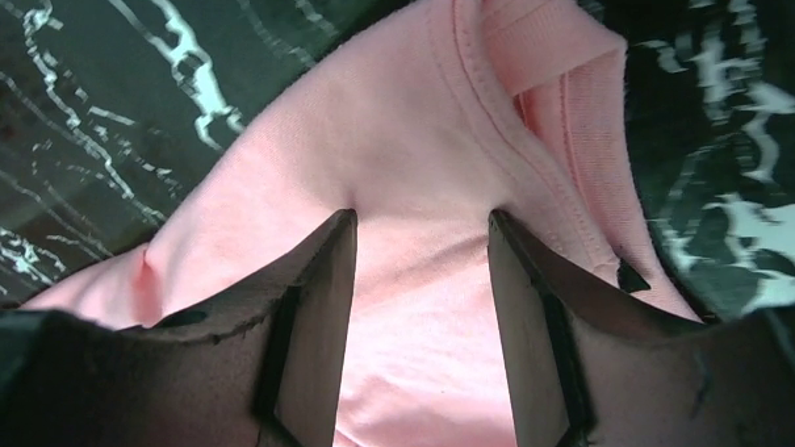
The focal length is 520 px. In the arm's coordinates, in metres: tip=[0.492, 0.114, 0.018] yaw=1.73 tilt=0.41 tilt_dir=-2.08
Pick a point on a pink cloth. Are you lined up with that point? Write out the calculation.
Pink cloth: pixel (477, 101)
Going straight down, the gripper lands at: (419, 223)
Error right in the picture ≈ 0.015 m
Error up in the picture ≈ 0.044 m
Picture right, in the arm's axes = (cos(yaw), sin(yaw)) = (cos(1.73), sin(1.73)) = (-0.159, 0.987)
Picture up, in the arm's axes = (-sin(yaw), cos(yaw)) = (-0.987, -0.159)
Move = error right × picture right + error up × picture up = 0.015 × (-0.159, 0.987) + 0.044 × (-0.987, -0.159) = (-0.046, 0.008) m
New position = tip + move = (0.492, 0.114) + (-0.046, 0.008) = (0.446, 0.122) m
Length of the move = √((-0.046)² + 0.008²) = 0.047 m
Lined up (within 0.02 m)? 0.047 ≥ 0.02, so no
